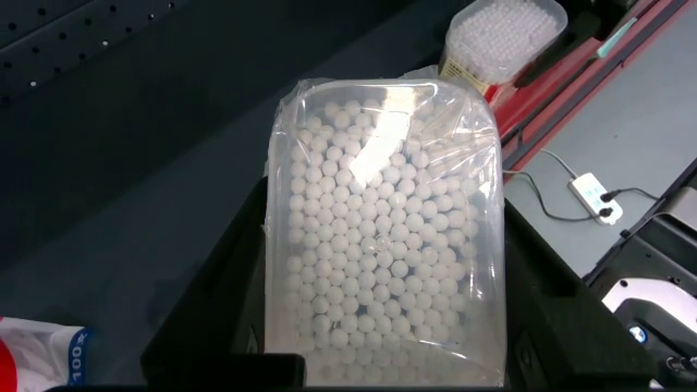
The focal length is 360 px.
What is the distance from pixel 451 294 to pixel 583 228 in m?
1.385

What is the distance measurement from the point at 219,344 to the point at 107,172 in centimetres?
30.6

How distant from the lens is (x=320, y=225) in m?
0.107

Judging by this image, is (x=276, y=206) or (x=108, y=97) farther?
(x=108, y=97)

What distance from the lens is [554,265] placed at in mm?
91

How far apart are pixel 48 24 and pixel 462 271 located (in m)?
0.403

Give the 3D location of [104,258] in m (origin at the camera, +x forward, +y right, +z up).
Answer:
(0.285, -0.192, -0.044)

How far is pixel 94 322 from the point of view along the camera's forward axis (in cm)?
26.7

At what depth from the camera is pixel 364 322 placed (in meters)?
0.101

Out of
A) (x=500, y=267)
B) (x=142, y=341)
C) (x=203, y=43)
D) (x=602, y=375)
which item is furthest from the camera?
(x=203, y=43)

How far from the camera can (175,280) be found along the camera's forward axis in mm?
277

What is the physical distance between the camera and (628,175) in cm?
129.1

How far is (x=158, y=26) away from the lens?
364mm

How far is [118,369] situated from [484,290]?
0.884 ft

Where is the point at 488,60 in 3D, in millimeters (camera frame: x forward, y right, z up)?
(265, 109, 107)

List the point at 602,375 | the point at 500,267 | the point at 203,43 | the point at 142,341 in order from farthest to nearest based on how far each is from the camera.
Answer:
the point at 203,43 → the point at 142,341 → the point at 500,267 → the point at 602,375

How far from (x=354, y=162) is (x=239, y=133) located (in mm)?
244

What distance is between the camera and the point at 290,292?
105 millimetres

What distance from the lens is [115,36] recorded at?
0.351 metres

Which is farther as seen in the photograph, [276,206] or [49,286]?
[49,286]

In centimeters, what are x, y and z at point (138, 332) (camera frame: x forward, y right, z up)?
(26.2, -15.1, -9.5)

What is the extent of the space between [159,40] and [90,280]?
240 mm

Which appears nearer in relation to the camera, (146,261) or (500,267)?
(500,267)
